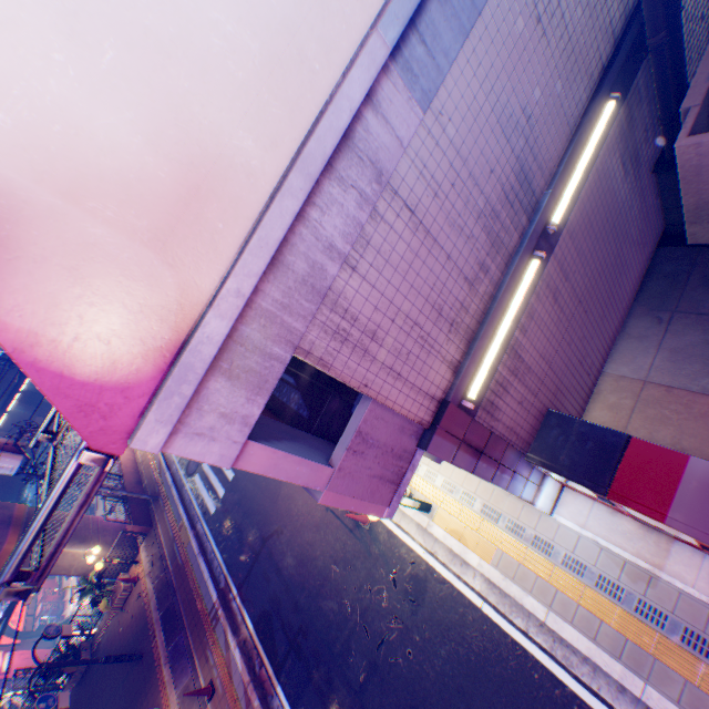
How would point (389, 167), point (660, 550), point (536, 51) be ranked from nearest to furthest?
point (389, 167)
point (536, 51)
point (660, 550)

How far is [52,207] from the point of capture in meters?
1.91

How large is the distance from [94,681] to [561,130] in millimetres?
23616

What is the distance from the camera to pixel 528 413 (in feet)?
18.9

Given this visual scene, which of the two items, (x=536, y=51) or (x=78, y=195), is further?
(x=536, y=51)

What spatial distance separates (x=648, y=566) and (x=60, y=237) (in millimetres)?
8312

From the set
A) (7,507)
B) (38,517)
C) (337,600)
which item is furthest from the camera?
(7,507)

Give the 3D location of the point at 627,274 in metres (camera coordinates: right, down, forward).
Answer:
(5.41, -1.59, 7.03)

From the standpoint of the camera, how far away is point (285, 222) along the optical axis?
259cm

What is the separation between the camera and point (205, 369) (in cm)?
247

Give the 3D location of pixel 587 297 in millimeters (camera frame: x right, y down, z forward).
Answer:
(4050, -991, 6156)

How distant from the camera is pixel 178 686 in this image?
11.3m

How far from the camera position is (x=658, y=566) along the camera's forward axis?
5.55 metres

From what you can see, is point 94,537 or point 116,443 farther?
point 94,537

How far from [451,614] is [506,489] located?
374cm

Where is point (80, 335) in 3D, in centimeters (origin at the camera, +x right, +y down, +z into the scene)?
(-162, -11, 210)

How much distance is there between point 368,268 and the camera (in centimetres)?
324

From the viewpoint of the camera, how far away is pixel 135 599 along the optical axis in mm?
15406

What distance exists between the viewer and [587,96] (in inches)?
189

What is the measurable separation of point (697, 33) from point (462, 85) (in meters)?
6.97

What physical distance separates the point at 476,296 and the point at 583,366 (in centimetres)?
383

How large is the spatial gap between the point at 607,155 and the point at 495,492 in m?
6.48

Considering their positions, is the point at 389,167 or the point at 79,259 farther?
the point at 389,167
